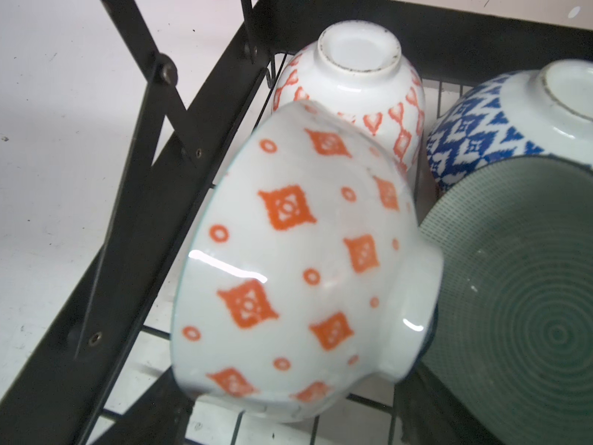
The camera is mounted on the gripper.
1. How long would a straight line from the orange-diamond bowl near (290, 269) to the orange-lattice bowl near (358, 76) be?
~12.0 centimetres
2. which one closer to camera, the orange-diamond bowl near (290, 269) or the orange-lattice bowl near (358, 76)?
The orange-diamond bowl
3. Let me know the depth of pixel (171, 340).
~6.2 centimetres
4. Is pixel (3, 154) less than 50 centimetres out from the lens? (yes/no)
Yes
